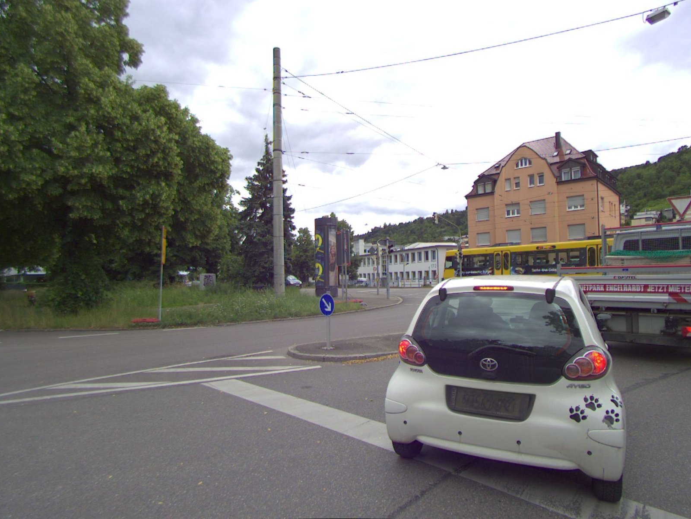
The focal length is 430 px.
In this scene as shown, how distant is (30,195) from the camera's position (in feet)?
47.5

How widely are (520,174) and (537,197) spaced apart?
3.53m

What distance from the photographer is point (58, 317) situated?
15039mm

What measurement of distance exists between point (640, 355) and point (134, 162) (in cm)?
1576

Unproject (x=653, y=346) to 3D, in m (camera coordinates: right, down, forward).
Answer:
(5.71, 1.55, 7.88)

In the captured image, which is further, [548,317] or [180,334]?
[180,334]

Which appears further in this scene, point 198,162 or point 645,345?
point 198,162

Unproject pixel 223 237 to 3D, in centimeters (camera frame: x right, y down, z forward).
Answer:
(-1085, -187, 3794)

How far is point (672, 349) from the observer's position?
22.1 ft

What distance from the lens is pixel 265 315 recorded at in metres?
16.3

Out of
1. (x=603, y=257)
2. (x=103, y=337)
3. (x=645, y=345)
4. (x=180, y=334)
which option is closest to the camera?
(x=645, y=345)

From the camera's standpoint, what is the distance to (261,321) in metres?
14.8

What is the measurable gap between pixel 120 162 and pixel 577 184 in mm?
48491

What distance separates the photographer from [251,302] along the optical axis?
681 inches

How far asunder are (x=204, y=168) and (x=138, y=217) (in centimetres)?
365

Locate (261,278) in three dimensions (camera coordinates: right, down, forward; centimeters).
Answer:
(-628, 138, 3188)

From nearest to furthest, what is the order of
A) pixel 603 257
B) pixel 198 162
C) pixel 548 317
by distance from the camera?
pixel 548 317 < pixel 603 257 < pixel 198 162

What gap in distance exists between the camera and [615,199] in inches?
2285

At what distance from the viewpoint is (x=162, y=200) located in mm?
15480

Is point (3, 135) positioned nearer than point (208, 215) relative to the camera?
Yes

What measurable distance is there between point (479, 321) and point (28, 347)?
9.92 m

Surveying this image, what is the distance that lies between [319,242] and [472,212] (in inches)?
1425

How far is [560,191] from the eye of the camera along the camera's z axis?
4994 centimetres
